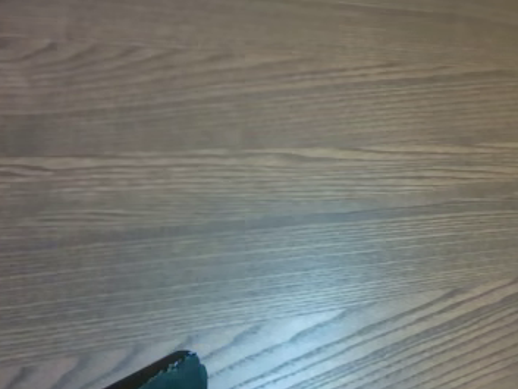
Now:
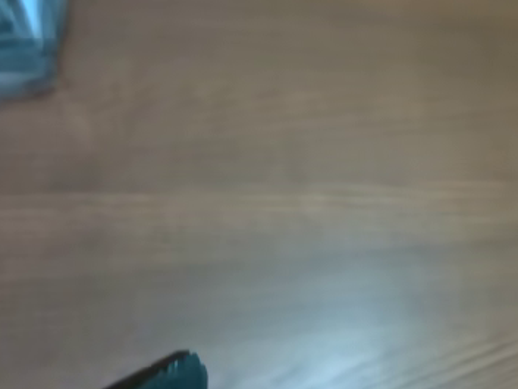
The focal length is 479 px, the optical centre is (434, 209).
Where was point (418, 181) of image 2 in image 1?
[375, 145]
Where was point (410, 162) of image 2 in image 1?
[366, 126]
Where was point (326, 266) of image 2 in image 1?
[283, 229]
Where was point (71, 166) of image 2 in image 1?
[6, 128]
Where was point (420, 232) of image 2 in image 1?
[377, 195]
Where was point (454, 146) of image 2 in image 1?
[411, 110]
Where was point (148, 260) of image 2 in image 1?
[97, 224]
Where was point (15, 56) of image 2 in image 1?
out of view
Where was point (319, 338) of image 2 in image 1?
[277, 299]
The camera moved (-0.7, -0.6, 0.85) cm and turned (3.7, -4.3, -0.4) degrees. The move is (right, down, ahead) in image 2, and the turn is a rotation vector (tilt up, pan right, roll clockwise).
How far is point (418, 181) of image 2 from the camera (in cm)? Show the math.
In image 1: (375, 145)
Lens distortion: small
With the camera's turn undone = (375, 145) rotated by (-3.7, 4.3, 0.4) degrees = (412, 176)
Parallax in x = 412 - 418 = -6 px, too small to triangulate
Depth ≈ 48.9 cm
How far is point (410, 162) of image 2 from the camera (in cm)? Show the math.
In image 1: (366, 126)
Lens distortion: small
With the camera's turn undone = (366, 126) rotated by (-3.7, 4.3, 0.4) degrees = (403, 158)
Parallax in x = 403 - 410 = -7 px, too small to triangulate
Depth ≈ 49.8 cm
